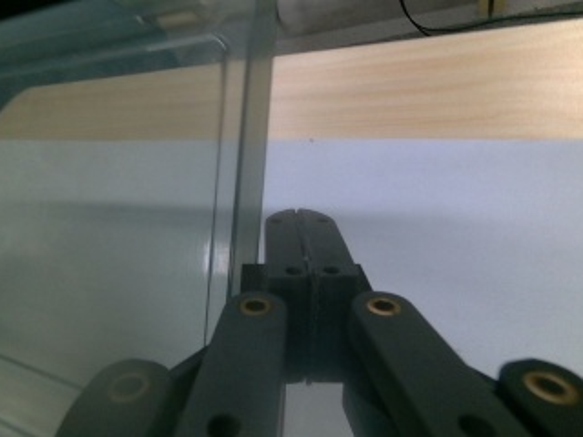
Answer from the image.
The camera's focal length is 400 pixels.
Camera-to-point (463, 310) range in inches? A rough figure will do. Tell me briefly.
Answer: 5 inches or so.
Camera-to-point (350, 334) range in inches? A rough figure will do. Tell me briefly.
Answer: 3 inches or so.
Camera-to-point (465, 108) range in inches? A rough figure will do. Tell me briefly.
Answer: 8 inches or so.
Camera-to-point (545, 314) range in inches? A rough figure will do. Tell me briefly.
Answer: 5 inches or so.
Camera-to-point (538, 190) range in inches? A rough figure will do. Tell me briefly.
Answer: 6 inches or so.
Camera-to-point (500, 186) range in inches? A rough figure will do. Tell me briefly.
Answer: 6 inches or so.
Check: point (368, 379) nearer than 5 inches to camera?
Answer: Yep.
